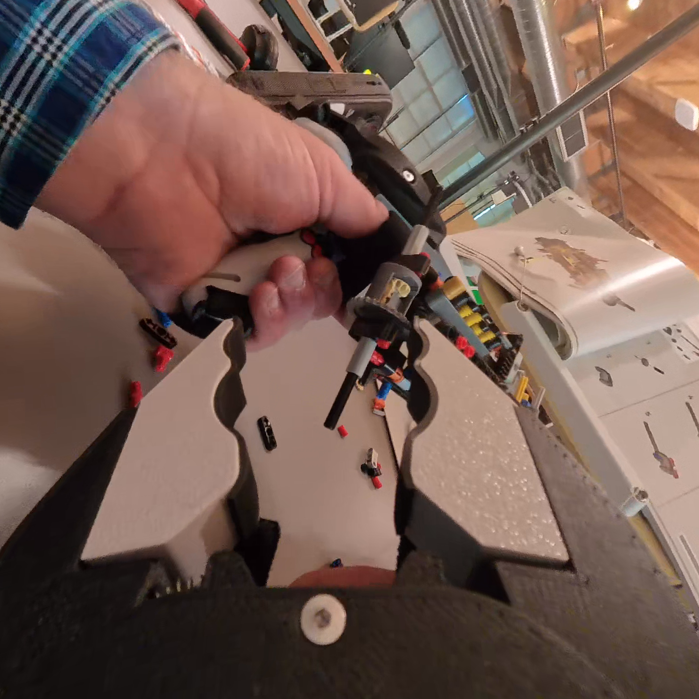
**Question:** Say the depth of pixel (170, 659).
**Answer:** 44 mm

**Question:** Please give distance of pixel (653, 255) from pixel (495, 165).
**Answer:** 838 mm

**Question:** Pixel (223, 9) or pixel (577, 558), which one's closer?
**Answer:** pixel (577, 558)

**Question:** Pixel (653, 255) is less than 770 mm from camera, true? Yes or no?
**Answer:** yes

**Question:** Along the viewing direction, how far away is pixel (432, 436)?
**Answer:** 83 mm

